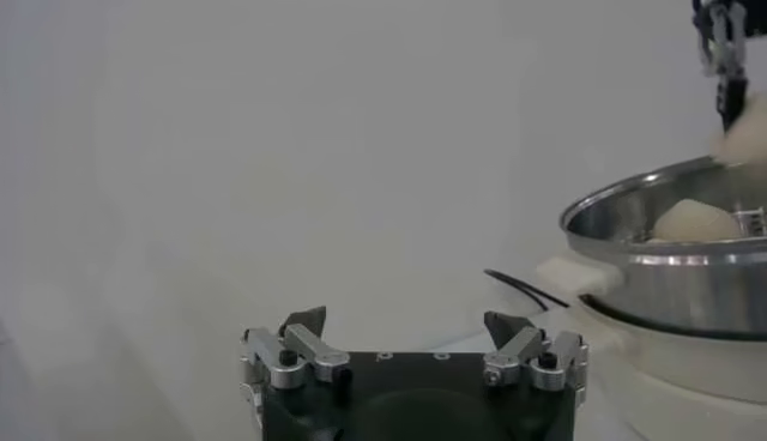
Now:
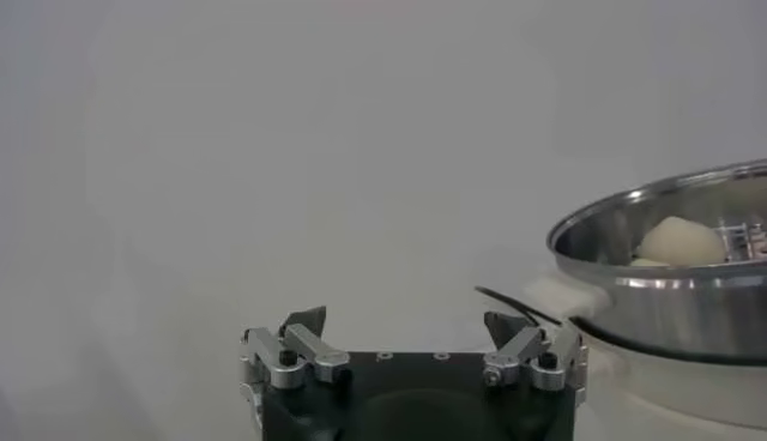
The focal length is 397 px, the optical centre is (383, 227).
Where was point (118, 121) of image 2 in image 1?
[134, 100]
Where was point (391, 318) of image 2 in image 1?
[401, 299]
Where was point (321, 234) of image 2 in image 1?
[333, 214]
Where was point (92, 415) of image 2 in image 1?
[111, 387]
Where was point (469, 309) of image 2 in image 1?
[478, 292]
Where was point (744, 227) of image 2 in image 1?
[761, 211]
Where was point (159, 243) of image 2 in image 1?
[175, 222]
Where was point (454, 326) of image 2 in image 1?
[464, 308]
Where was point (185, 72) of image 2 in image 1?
[200, 51]
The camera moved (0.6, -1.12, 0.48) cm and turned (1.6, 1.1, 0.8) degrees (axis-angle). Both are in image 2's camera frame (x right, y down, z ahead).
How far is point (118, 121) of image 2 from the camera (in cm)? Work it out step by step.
Match in image 1: (134, 100)
Lens distortion: small
Corrected for the turn = (134, 100) rotated by (-1.6, -1.1, -0.8) degrees = (124, 114)
Shift in y = 114 − 121 = -7 px, too small to triangulate
Depth ≈ 56.8 cm
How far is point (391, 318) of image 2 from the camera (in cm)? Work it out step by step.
Match in image 1: (401, 299)
Lens distortion: small
Corrected for the turn = (401, 299) rotated by (-1.6, -1.1, -0.8) degrees = (395, 310)
Shift in y = 310 − 318 = -8 px, too small to triangulate
Depth ≈ 65.5 cm
